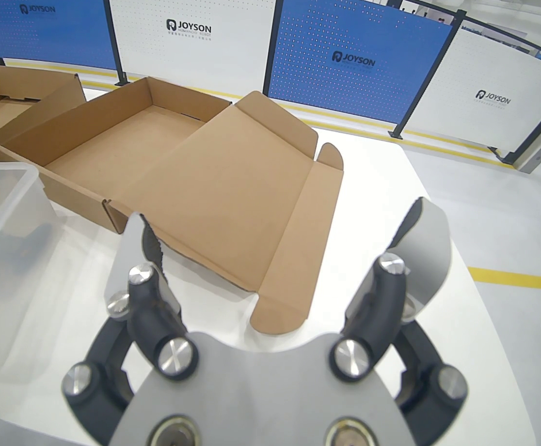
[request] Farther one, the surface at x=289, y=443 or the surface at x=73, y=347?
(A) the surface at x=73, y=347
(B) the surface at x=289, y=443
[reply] A
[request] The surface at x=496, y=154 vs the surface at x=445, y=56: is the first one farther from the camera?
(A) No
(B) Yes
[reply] B
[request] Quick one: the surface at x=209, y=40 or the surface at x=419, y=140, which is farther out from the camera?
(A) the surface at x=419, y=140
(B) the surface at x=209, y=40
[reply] A
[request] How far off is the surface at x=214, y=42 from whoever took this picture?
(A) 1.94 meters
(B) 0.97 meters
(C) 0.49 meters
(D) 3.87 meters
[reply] A
